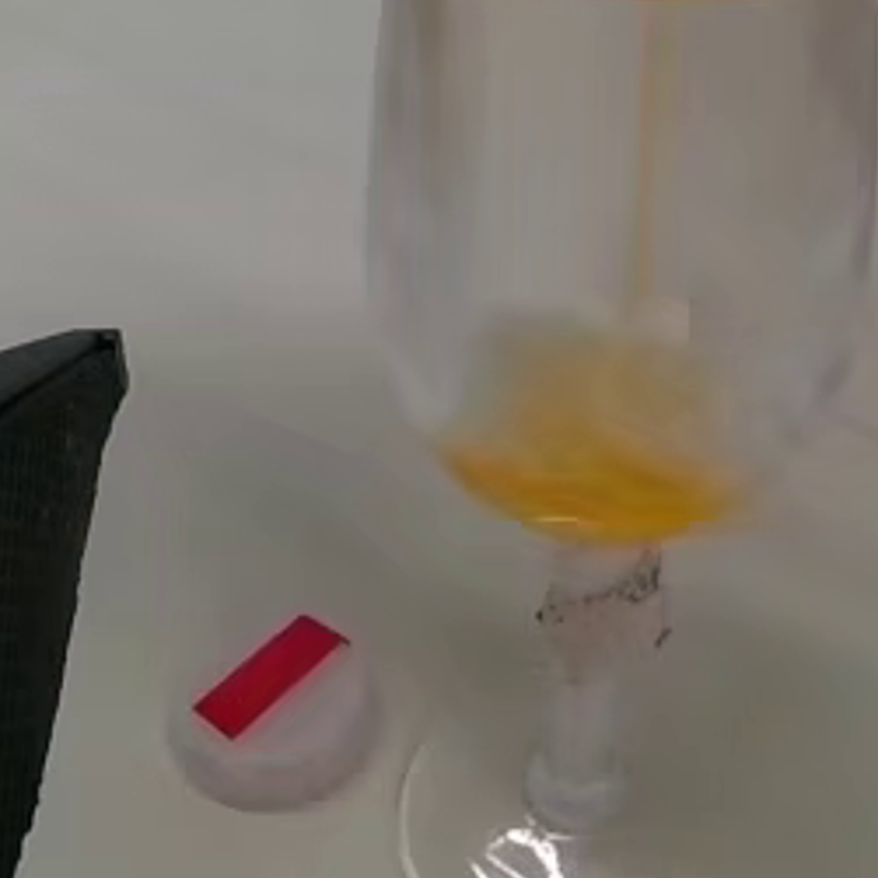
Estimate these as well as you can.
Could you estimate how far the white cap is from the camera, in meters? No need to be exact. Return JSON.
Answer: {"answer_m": 0.25}
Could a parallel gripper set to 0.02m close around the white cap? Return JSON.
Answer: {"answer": false}
